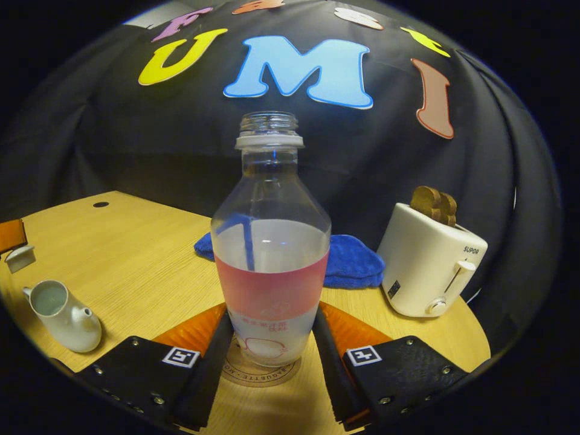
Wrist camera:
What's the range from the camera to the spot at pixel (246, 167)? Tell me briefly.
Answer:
Around 3 inches.
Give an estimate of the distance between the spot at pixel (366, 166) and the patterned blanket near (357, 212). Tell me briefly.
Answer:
No patterned blanket in view, so I can't say.
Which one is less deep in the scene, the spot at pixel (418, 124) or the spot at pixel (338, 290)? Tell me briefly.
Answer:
Going with the spot at pixel (338, 290).
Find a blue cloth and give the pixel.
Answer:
(351, 263)
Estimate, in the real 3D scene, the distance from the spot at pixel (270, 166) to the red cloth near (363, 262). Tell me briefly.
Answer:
I can't tell, because I don't see any red cloth.
